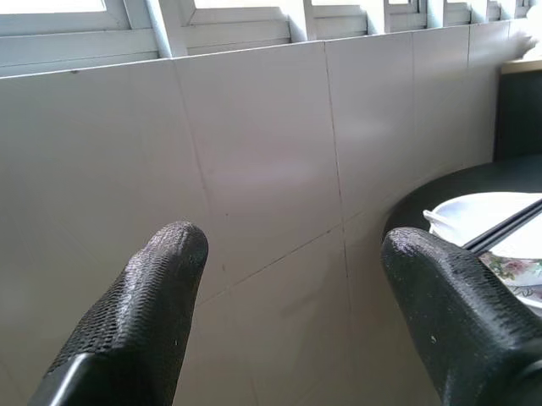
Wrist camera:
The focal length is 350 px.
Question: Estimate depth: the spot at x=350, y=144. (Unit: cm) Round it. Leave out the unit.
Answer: 47

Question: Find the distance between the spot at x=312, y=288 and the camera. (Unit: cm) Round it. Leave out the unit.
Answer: 48

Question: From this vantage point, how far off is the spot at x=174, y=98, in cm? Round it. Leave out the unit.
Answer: 30

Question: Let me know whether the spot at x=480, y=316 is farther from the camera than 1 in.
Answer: Yes.

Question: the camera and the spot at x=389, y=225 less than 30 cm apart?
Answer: No.

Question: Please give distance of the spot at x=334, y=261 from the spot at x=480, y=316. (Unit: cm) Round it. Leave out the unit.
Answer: 45

